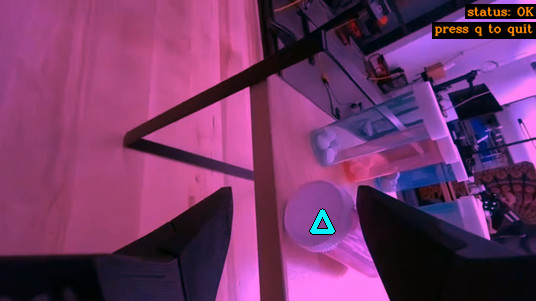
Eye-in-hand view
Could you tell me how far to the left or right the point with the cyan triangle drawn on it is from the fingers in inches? 0.3 inches to the right.
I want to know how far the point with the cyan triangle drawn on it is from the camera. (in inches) 4.0 inches.
